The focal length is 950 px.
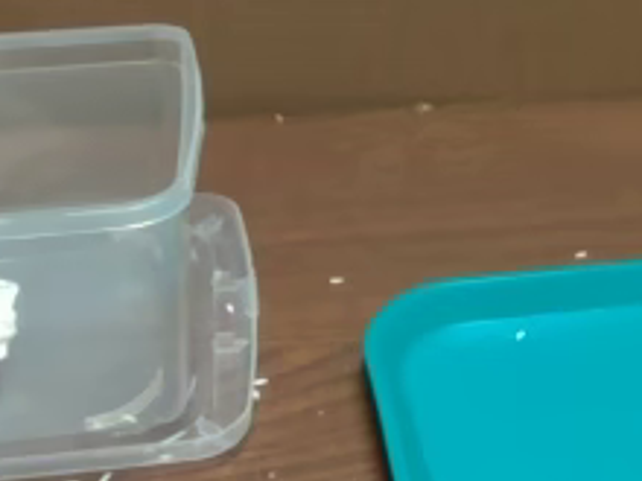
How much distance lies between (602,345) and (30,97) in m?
0.282

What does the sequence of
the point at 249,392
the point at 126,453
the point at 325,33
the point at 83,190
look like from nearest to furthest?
the point at 126,453, the point at 249,392, the point at 83,190, the point at 325,33

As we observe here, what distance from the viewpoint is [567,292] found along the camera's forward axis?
411mm

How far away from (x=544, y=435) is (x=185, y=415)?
0.134 m

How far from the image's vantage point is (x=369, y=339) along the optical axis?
1.241 feet

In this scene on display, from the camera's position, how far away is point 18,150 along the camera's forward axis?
0.467 metres

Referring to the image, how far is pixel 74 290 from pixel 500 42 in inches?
15.05

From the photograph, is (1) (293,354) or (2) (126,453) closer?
(2) (126,453)

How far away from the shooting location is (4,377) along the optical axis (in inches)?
13.06

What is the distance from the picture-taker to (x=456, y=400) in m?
0.365

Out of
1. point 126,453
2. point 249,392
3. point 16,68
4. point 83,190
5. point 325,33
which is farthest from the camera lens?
point 325,33

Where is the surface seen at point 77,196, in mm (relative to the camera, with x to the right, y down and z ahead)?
(-125, -22, 488)

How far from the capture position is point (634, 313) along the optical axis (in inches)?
16.13

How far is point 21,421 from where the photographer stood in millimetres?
345

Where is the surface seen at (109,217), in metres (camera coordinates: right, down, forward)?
(-0.064, -0.007, 0.290)

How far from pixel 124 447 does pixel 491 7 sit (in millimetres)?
376

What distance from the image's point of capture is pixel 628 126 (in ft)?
1.908

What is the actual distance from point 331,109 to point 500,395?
297 millimetres

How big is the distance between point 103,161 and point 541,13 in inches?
11.55

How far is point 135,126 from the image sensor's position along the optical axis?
0.462m

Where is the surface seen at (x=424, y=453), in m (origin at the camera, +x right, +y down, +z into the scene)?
(0.037, 0.077, 0.341)

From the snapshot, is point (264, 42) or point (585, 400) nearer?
point (585, 400)

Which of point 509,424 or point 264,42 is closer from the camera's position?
point 509,424
